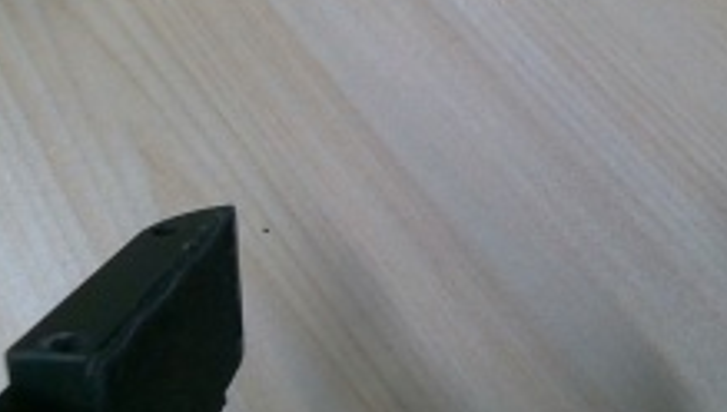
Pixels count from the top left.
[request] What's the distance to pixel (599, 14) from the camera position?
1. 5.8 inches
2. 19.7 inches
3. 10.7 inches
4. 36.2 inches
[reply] 1
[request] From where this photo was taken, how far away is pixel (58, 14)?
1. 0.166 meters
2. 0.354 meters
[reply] 1
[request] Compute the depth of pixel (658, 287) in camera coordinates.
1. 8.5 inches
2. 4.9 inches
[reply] 2
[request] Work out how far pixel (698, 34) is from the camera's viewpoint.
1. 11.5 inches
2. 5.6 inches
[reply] 2
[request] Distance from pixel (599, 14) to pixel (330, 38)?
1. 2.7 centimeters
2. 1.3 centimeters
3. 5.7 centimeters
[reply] 3
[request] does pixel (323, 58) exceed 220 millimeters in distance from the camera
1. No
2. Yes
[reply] 1
